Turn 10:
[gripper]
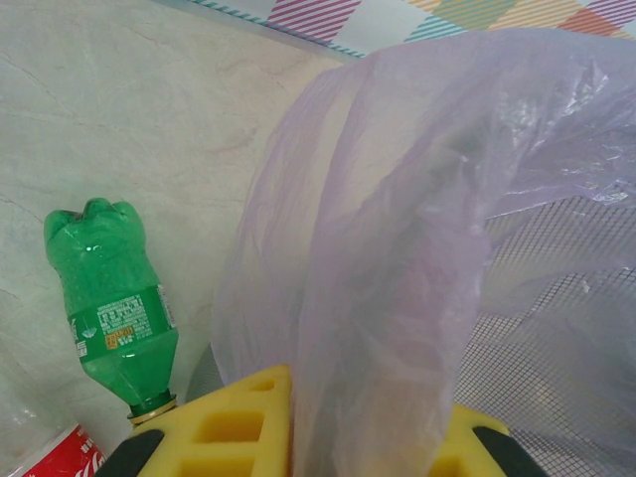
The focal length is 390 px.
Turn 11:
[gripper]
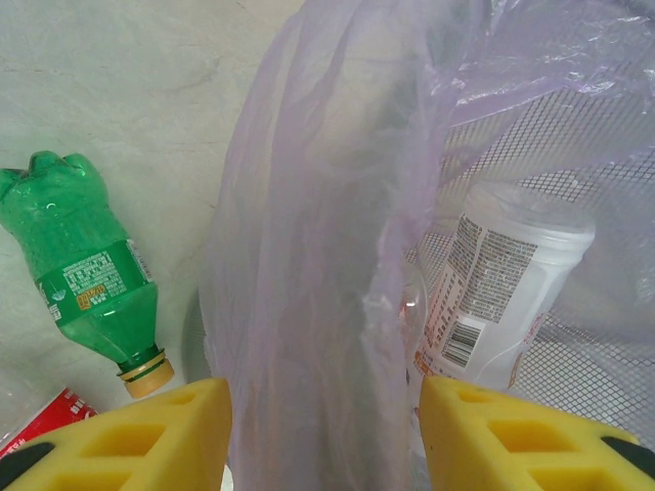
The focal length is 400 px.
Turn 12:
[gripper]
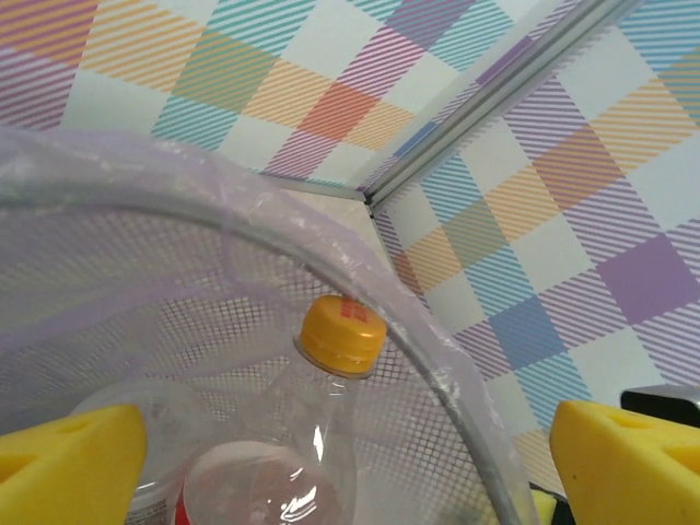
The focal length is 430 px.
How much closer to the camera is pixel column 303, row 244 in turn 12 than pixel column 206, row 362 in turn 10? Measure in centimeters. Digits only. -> 16.1
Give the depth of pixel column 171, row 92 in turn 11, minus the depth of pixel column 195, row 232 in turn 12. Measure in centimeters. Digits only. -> 19.7
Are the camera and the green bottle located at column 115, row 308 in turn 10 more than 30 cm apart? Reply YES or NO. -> NO
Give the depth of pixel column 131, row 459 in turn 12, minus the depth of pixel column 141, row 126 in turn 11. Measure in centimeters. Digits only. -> -23.1
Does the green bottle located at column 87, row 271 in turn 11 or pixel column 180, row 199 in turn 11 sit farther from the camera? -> pixel column 180, row 199 in turn 11
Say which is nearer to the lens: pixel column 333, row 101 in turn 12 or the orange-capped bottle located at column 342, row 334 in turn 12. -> orange-capped bottle located at column 342, row 334 in turn 12
